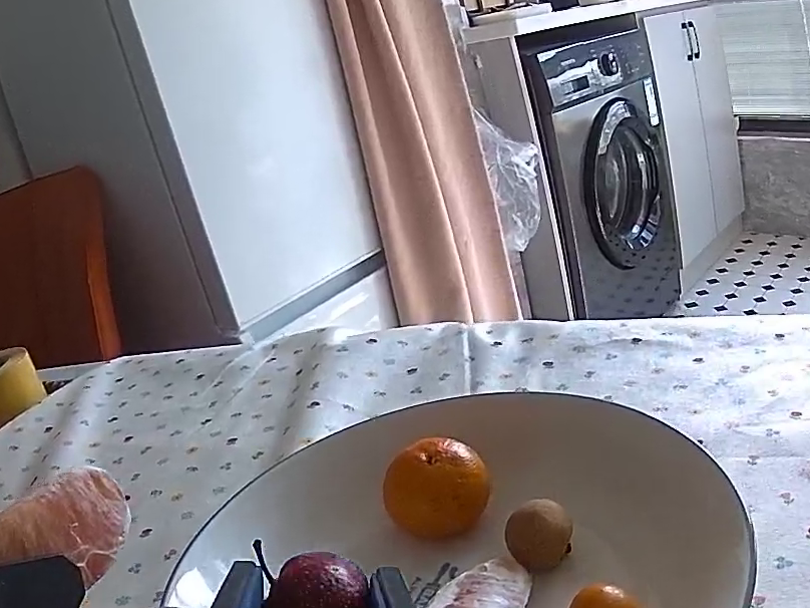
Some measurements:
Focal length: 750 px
the brown fruit at [540, 529] width, estimated	2.5 cm
the brown fruit at [540, 529] vs the dark red fruit at [318, 601] nearer camera	the dark red fruit
the bowl camera distance	24.2 cm
